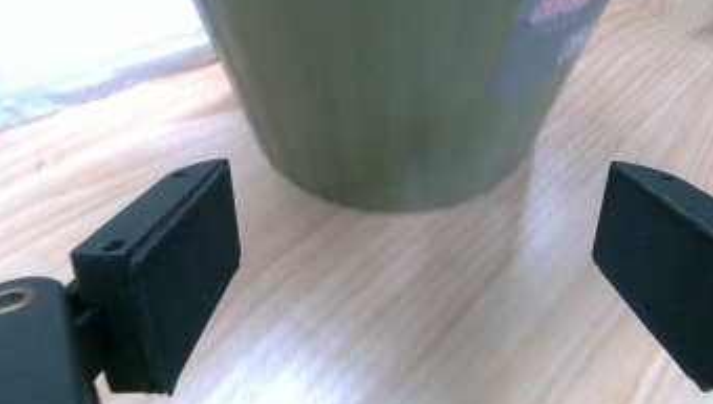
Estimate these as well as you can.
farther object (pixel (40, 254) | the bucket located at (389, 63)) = pixel (40, 254)
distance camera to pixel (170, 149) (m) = 0.25
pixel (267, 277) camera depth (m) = 0.20
